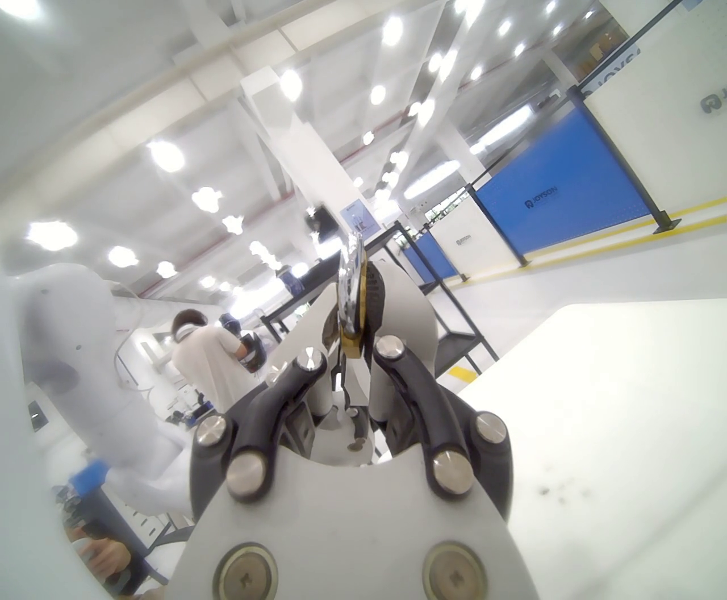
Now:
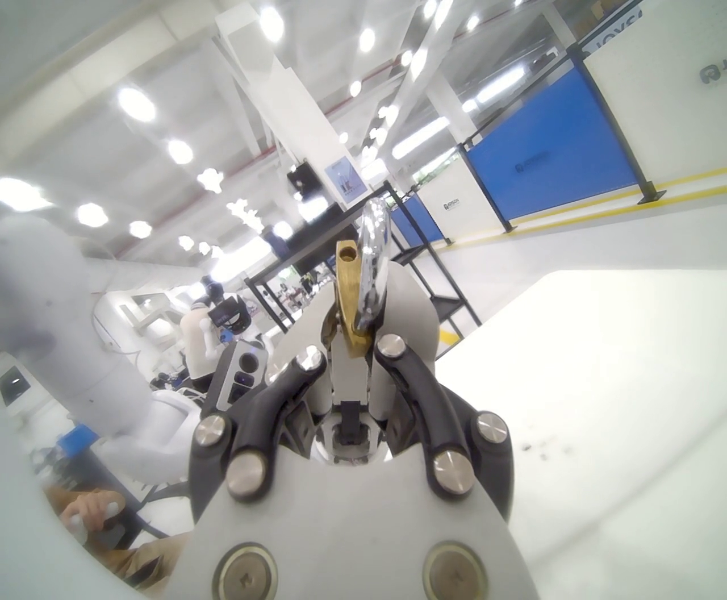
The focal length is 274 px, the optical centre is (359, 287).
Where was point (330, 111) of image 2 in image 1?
[345, 158]
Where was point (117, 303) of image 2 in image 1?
[139, 341]
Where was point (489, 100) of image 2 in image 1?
[496, 142]
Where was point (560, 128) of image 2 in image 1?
[567, 164]
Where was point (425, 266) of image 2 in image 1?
[439, 302]
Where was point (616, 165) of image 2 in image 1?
[626, 197]
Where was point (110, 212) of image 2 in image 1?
[139, 254]
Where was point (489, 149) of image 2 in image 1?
[498, 188]
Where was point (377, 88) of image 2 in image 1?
[389, 137]
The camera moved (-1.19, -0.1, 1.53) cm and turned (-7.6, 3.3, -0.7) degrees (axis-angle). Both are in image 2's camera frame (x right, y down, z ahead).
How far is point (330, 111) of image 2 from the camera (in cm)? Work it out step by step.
Match in image 1: (345, 158)
Lens distortion: small
Without the rotation = (345, 158) rotated by (7.6, -3.3, 0.7) degrees = (329, 109)
Parallax in y = 109 - 111 = -2 px, too small to triangulate
Depth: about 502.8 cm
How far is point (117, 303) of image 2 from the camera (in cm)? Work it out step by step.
Match in image 1: (139, 341)
Lens distortion: too large to triangulate
Depth: about 498.3 cm
